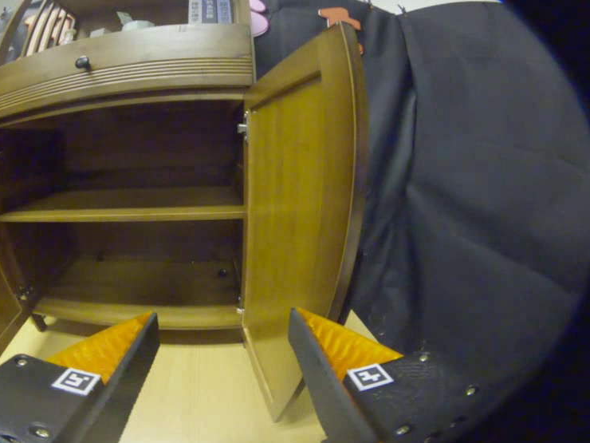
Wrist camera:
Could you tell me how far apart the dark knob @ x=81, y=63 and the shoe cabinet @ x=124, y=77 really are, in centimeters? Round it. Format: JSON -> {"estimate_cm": 8}
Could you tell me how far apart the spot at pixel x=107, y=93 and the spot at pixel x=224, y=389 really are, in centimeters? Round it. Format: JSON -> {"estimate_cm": 61}
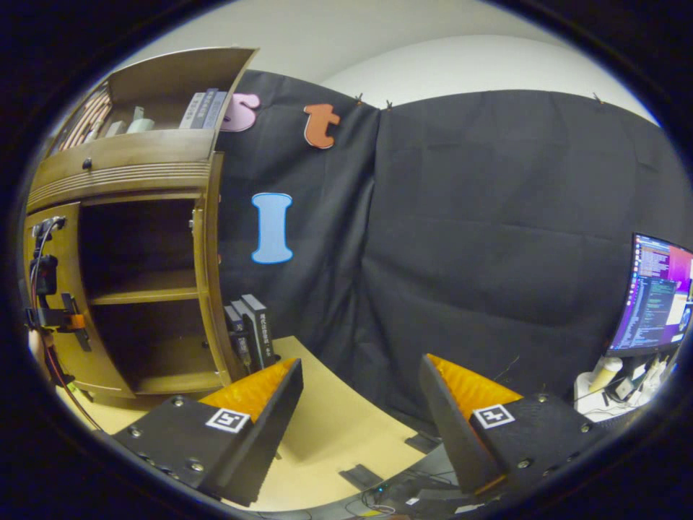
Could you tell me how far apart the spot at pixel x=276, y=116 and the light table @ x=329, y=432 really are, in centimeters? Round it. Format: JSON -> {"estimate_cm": 118}
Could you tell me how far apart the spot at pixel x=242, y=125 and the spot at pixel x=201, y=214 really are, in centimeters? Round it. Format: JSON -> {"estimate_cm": 63}
